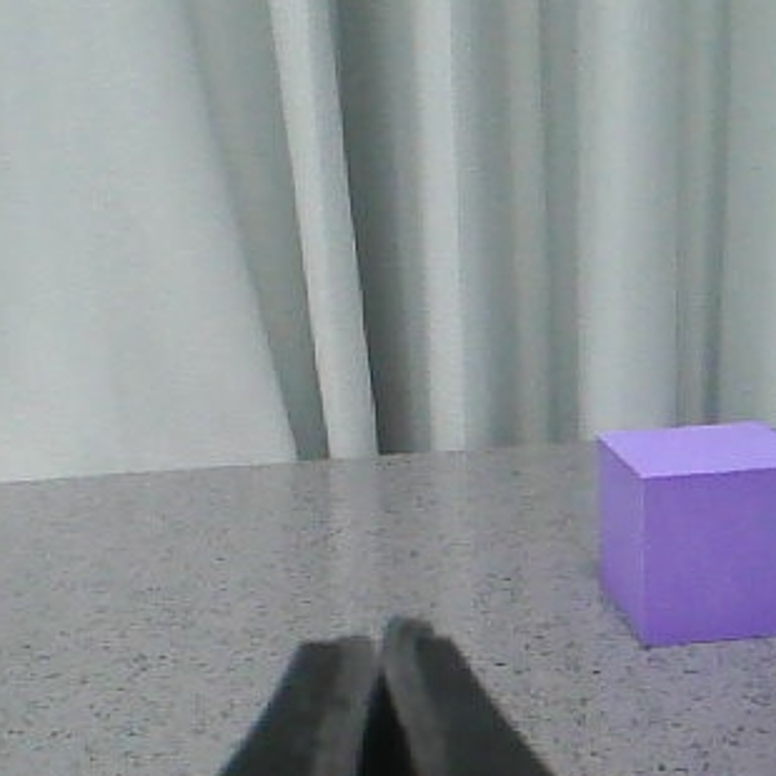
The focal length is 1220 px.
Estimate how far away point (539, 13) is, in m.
0.648
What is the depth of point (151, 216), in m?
0.641
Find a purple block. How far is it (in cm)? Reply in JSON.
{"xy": [712, 514], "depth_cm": 40.2}
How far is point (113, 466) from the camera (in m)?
0.676
